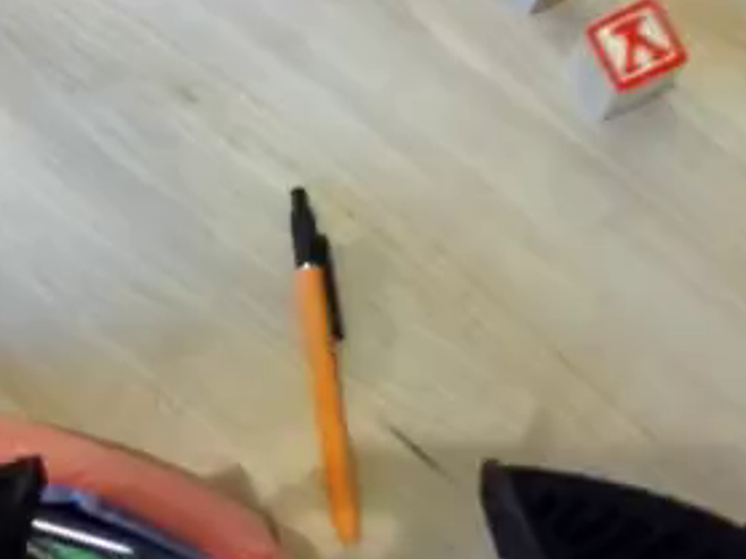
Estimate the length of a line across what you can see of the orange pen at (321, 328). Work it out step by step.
Real size ≈ 14.3 cm
Endpoints: (303, 190), (350, 540)
Size in the image = sqrt((350 - 303)^2 + (540 - 190)^2) = 353 px
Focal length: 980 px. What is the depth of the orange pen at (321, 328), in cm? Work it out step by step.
Depth = focal length * real size / size in the image = 980 * 14.3 / 353 = 39.7 cm
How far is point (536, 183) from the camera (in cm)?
39.9
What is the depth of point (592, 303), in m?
0.39
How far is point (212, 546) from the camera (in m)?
0.34
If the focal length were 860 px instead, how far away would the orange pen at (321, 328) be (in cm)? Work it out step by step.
Depth = focal length * real size / size in the image = 860 * 14.3 / 353 = 34.8 cm
